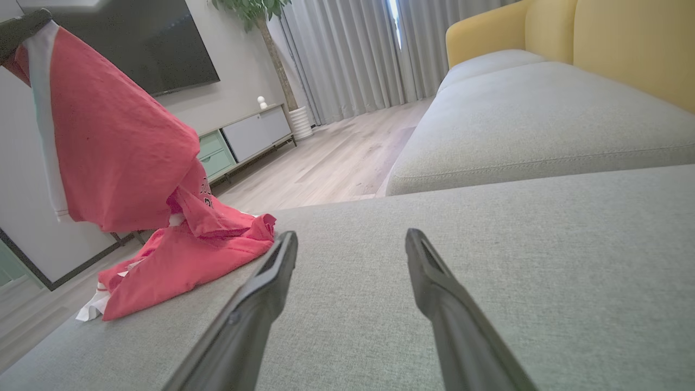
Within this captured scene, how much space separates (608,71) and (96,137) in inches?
48.95

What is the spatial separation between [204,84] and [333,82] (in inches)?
68.00

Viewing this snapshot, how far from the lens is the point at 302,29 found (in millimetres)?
3362

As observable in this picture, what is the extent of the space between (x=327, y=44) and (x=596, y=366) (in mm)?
3957

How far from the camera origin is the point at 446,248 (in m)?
0.249

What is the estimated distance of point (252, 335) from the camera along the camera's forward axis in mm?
67

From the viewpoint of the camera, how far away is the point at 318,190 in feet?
5.268

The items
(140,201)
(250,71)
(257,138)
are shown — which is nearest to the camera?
(140,201)

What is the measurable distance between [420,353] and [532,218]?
177 mm

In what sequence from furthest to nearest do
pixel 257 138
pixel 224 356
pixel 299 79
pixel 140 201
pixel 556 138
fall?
pixel 299 79, pixel 257 138, pixel 556 138, pixel 140 201, pixel 224 356

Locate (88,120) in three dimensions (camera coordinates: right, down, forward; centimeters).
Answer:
(-27.1, -10.1, 26.8)

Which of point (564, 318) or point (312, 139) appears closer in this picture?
point (564, 318)

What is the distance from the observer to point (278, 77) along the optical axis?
120.73 inches

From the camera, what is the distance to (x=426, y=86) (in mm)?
3204

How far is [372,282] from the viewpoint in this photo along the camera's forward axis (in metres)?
0.240

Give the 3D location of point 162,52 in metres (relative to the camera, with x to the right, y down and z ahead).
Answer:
(-1.467, -1.303, 2.053)

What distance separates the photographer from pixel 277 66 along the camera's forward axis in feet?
9.873

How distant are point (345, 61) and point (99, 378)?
381.0cm

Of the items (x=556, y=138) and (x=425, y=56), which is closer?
(x=556, y=138)

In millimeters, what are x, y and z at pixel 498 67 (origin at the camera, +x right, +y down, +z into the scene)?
(758, -755, 1326)

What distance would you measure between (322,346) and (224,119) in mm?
2933

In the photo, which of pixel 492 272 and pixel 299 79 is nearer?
pixel 492 272

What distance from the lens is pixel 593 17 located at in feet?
2.833
